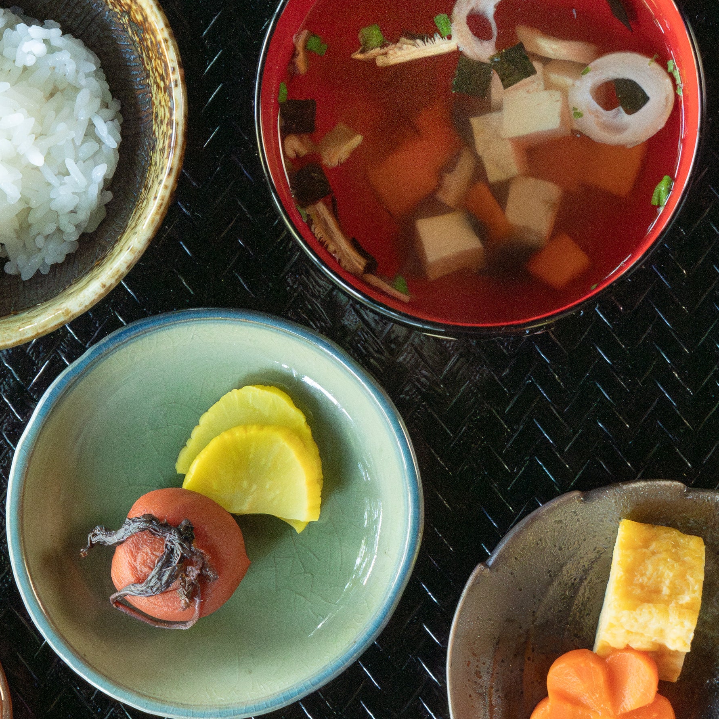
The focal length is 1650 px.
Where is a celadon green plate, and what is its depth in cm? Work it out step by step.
Position in the image: (288, 567)
Edge pixels: (24, 431), (396, 598)
Span in the image = √((396 - 24)² + (598 - 431)²) = 408 px
Physical span ≈ 11.4 cm
Depth = focal length · physical span / span in the image = 1650 · 11.4 / 408 = 46.1 cm
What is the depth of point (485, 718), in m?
0.474
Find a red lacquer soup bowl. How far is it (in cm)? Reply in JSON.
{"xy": [478, 109], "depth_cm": 45.5}
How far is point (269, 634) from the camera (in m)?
0.464
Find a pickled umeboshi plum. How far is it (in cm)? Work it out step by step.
Position in the image: (174, 558)
Edge pixels: (83, 555), (242, 543)
Span in the image = √((242 - 83)² + (555 - 543)²) = 159 px
Physical span ≈ 4.3 cm
Depth = focal length · physical span / span in the image = 1650 · 4.3 / 159 = 44.6 cm
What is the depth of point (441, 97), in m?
0.456
